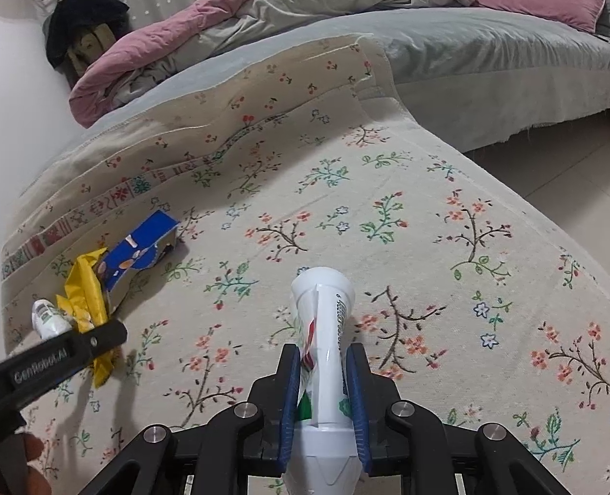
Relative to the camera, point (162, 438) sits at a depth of 5.9 cm.
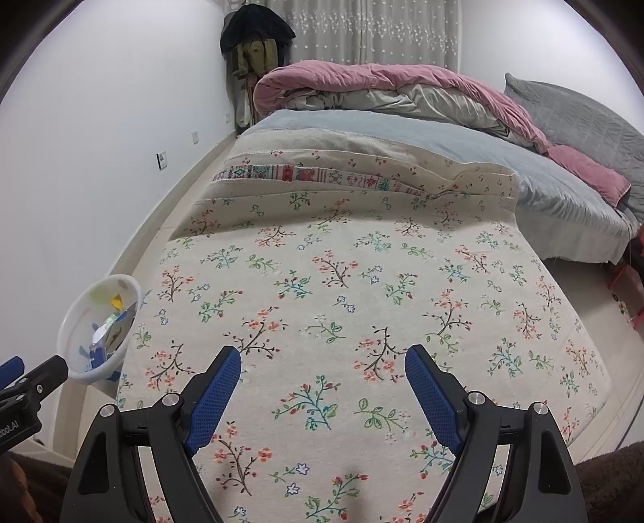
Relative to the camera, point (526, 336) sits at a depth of 21.4 cm.
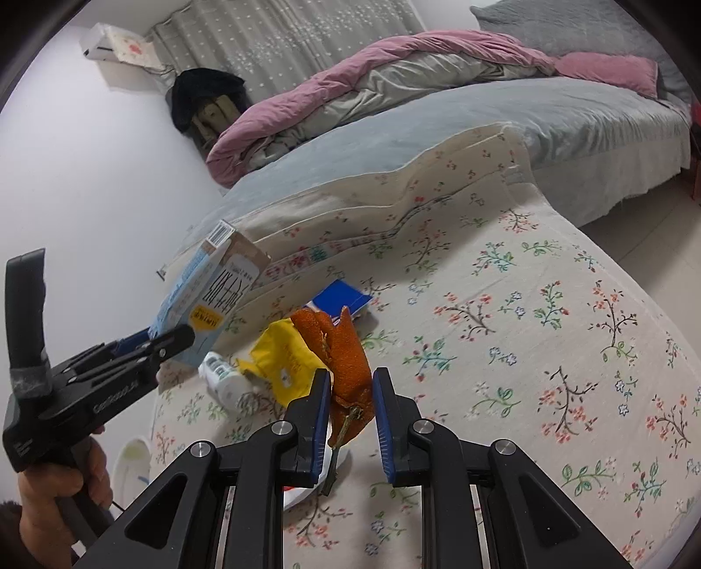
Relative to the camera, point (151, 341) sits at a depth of 14.7 cm.
